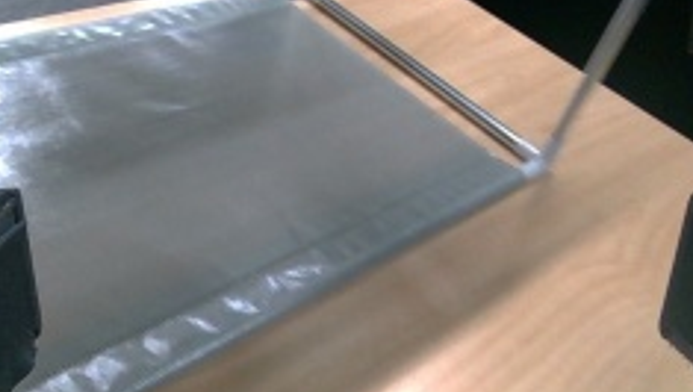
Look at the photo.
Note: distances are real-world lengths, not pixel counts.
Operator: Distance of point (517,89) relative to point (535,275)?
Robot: 0.202 metres
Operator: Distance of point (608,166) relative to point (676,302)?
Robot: 0.414 metres
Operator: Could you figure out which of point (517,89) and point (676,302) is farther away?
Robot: point (517,89)
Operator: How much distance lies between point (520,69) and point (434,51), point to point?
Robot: 0.076 metres
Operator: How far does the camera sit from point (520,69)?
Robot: 0.550 metres
